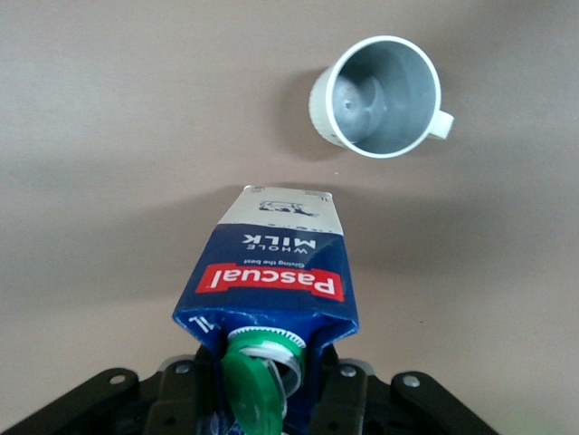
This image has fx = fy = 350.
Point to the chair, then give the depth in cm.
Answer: I don't see the chair anywhere in the frame.
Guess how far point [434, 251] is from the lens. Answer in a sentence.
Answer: That's 38.6 centimetres.
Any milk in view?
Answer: Yes
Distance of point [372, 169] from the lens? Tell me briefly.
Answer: 35.4 centimetres, roughly.
